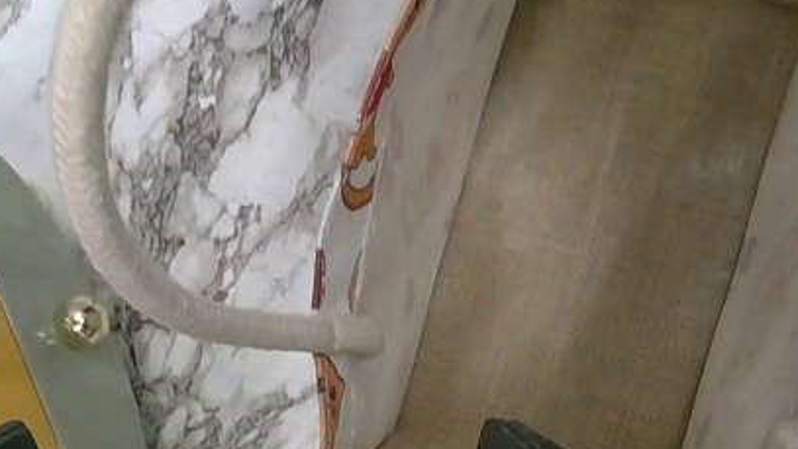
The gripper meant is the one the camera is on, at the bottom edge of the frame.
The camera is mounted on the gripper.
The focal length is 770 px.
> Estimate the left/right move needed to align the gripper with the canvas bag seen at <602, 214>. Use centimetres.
Right: 14 cm.
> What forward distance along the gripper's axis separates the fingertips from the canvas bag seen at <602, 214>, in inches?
6 in.
